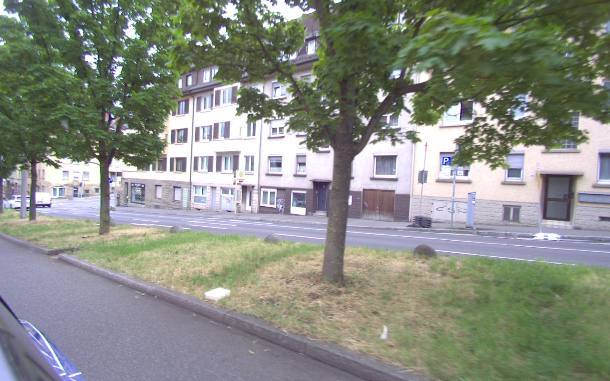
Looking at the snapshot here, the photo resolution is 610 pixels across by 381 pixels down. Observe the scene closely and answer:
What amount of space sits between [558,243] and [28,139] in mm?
24320

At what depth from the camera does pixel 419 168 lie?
1839cm

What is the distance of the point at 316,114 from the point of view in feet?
13.7

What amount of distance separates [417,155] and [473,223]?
530 cm

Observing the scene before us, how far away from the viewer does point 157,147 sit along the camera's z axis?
10279 mm

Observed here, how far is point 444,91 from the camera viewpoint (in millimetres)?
2724

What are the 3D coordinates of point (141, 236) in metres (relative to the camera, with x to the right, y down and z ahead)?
(-5.16, 1.47, 10.30)

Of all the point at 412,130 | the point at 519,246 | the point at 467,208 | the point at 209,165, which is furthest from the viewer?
the point at 209,165

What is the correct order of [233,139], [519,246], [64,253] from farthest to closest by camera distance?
[233,139]
[519,246]
[64,253]

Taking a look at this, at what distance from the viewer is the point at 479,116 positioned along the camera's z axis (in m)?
5.18

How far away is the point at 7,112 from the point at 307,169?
54.0 ft

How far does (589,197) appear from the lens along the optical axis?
1375 centimetres

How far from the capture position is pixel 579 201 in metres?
14.0

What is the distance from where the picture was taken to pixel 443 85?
2677mm

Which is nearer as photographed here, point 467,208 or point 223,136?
point 467,208

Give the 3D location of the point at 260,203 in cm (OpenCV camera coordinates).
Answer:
(-335, 114, 2639)

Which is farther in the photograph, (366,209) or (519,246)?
(366,209)

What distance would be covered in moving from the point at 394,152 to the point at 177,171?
24.5m

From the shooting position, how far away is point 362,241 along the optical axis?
10.5 m

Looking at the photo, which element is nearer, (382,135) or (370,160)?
(382,135)

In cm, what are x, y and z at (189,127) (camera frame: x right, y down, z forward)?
(-1155, -629, 3302)

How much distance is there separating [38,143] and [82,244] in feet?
29.5

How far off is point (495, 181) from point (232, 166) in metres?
21.1
